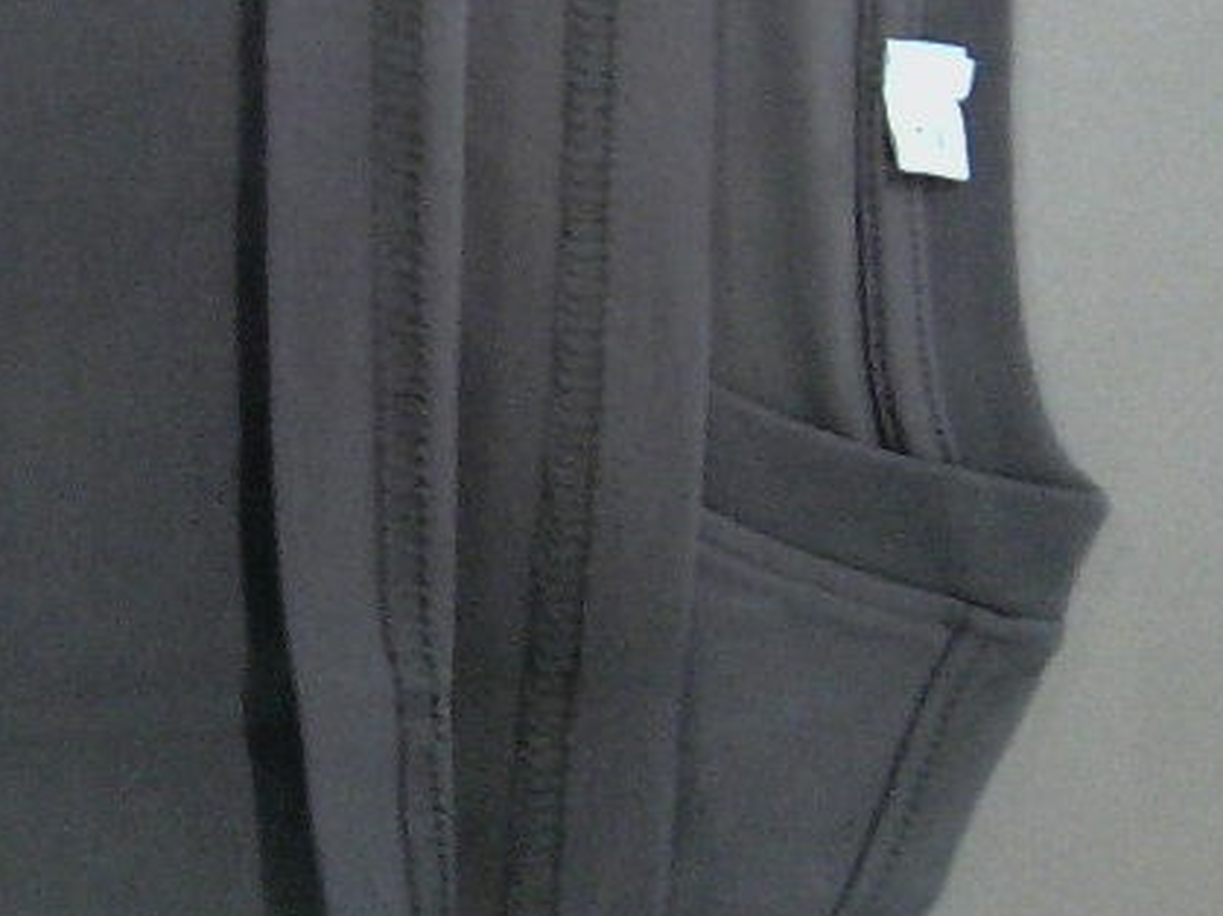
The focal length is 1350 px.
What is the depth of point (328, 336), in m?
0.178
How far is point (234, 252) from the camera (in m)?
0.177
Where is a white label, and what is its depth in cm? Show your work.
Pixel: (923, 74)
Edges: (923, 175), (931, 41)
Size in the image = sqrt((931 - 923)**2 + (175 - 41)**2) = 134 px
Actual size ~ 1.9 cm
Distance = focal length * actual size / size in the image = 1350 * 1.9 / 134 = 19.1 cm
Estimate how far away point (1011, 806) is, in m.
0.190
